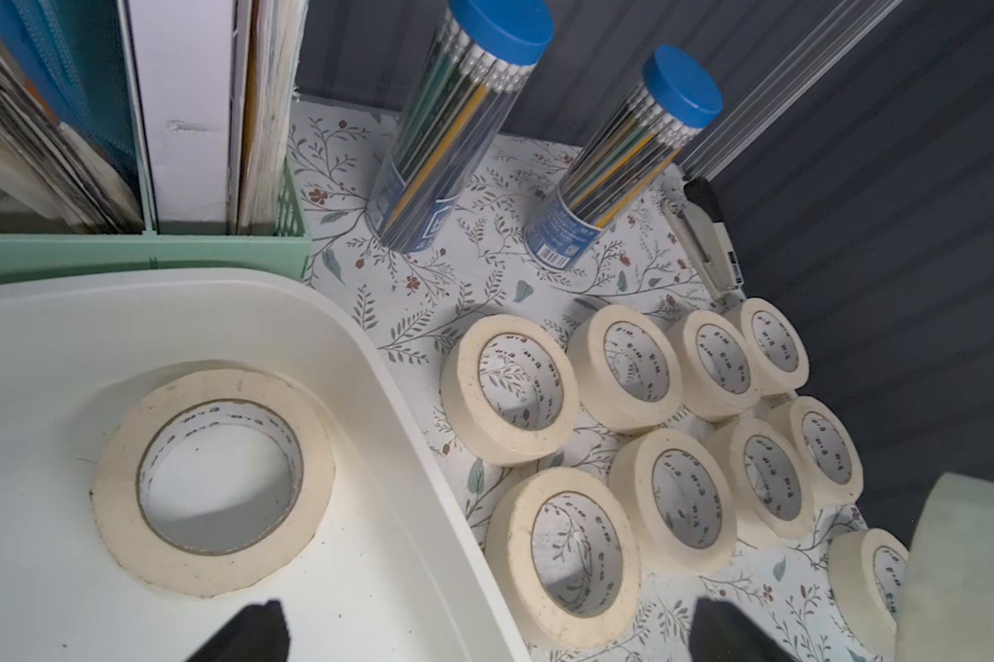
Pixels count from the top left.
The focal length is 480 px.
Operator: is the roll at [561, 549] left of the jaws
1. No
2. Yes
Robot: 1.
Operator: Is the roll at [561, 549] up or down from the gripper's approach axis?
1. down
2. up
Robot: 1.
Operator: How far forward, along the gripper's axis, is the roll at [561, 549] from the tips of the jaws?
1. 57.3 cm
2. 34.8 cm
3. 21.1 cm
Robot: 3.
